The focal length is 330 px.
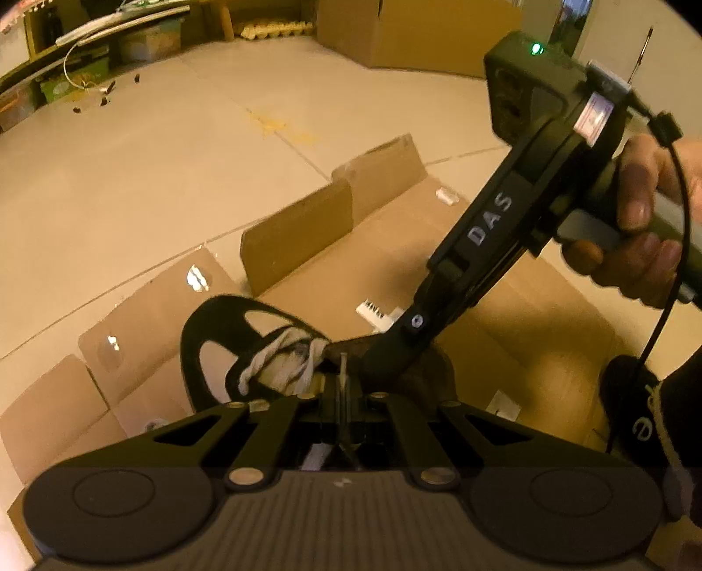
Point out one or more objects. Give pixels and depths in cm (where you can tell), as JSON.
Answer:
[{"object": "black shoe", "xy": [210, 343], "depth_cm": 19.5}, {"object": "pale logo", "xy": [643, 438]}]

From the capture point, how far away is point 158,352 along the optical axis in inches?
9.00

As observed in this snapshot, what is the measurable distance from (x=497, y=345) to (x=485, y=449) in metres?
0.239

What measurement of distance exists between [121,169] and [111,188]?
0.045 m

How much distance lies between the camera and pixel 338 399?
4.30 inches

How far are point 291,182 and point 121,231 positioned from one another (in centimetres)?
21.3

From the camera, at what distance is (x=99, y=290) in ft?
0.858

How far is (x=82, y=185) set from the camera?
1.139ft

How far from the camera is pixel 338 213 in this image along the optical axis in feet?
0.986

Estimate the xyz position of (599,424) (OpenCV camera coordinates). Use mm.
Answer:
(261, 123, 236)

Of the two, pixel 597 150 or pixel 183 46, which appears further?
pixel 183 46

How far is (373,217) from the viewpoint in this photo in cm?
34.7

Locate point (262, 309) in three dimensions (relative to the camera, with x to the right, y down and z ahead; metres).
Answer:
(-0.054, 0.004, 0.217)

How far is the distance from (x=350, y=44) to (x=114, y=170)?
2.370ft

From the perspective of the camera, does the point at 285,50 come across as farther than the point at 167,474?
Yes

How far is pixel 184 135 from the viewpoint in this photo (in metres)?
0.425

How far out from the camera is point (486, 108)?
662 mm

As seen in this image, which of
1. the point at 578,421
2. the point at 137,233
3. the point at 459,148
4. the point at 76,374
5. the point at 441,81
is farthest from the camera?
the point at 441,81
